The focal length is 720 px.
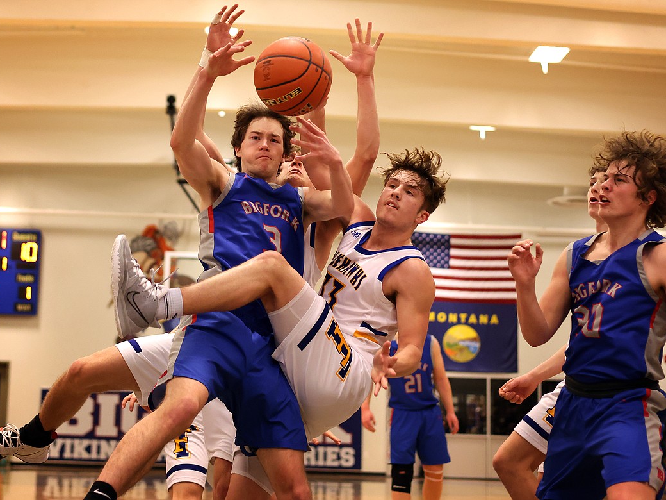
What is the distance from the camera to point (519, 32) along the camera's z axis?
829cm

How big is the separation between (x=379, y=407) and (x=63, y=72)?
751cm

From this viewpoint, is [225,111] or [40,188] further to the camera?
[40,188]

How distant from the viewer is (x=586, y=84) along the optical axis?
10.1 metres

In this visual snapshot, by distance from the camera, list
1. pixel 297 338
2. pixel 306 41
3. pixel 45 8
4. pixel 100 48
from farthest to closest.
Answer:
pixel 100 48 → pixel 45 8 → pixel 306 41 → pixel 297 338

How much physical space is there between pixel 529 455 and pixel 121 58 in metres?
8.09

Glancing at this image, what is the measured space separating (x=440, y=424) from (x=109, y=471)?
16.9 ft

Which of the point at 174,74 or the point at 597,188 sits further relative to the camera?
the point at 174,74

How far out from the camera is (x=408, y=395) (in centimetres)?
744

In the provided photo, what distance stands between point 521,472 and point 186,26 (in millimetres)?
6464

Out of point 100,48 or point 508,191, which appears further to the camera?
point 508,191

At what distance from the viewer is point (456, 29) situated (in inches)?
325

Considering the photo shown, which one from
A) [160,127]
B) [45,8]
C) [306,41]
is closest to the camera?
[306,41]

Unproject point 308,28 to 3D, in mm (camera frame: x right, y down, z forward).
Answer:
(-271, -2497, 8165)

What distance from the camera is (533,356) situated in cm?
1360

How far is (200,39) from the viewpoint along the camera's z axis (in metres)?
10.0

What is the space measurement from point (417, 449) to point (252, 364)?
4.61 meters

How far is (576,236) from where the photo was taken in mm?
13539

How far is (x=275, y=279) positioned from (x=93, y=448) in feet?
31.5

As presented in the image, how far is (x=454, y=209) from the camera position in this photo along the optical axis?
1388 cm

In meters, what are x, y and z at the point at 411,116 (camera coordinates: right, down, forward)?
(1.07, -1.82, 9.84)

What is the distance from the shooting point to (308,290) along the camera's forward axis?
3201mm

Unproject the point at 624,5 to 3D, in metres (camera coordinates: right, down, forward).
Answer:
(3.13, -2.63, 7.78)
